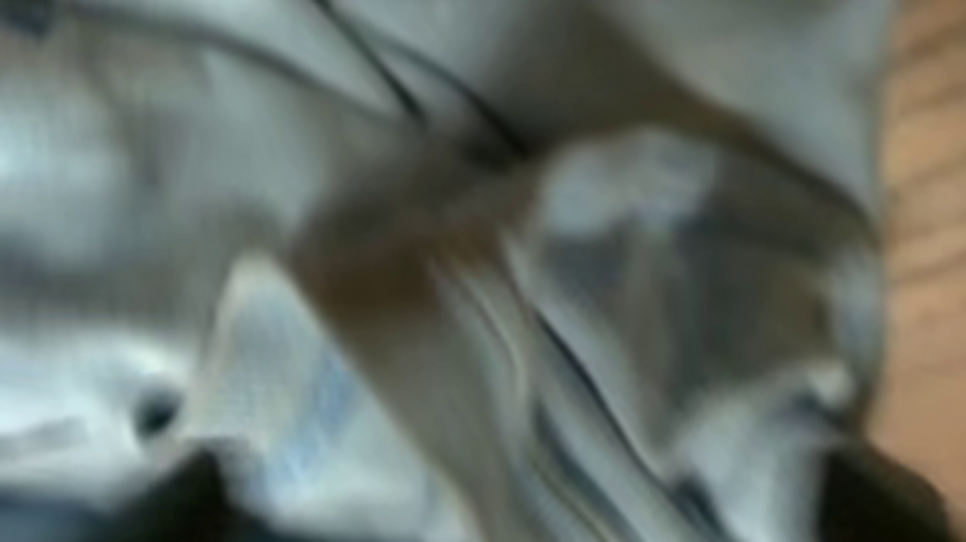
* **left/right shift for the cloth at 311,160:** 3 cm left.
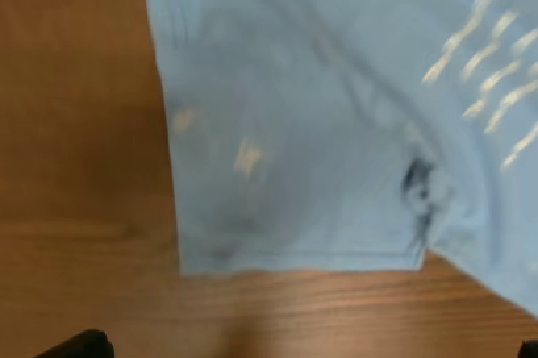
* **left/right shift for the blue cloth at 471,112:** 12 cm right.
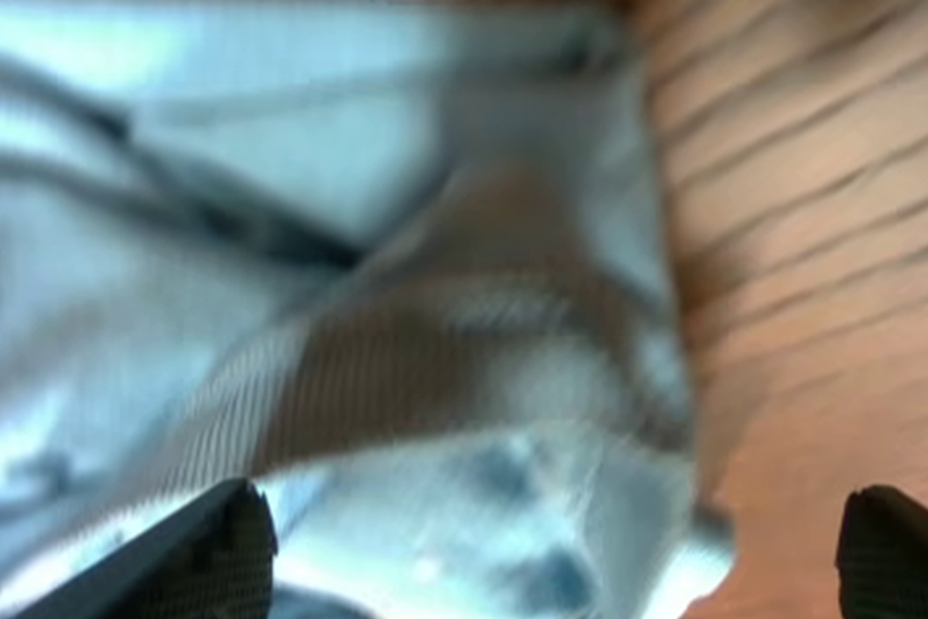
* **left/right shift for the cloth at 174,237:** 7 cm left.
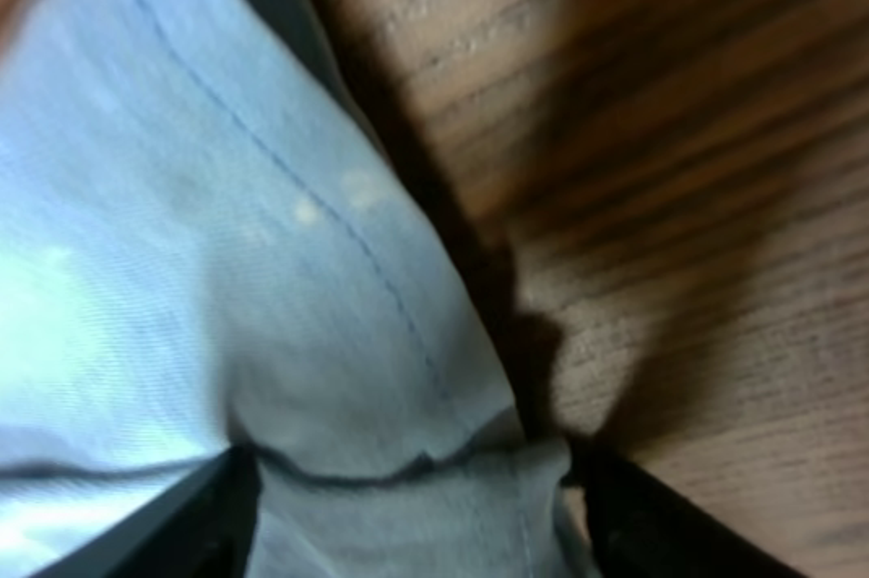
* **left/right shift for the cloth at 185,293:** 4 cm left.
